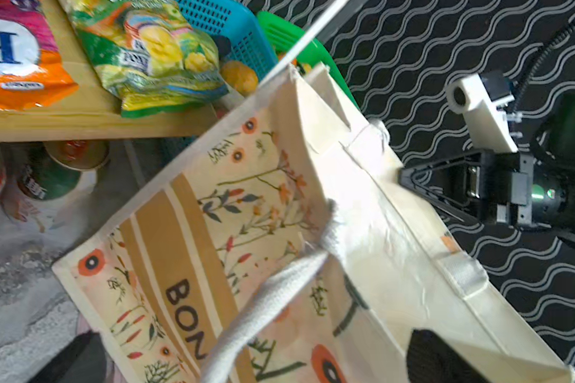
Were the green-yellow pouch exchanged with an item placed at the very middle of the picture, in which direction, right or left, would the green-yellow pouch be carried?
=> right
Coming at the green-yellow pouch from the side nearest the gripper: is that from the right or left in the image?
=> right
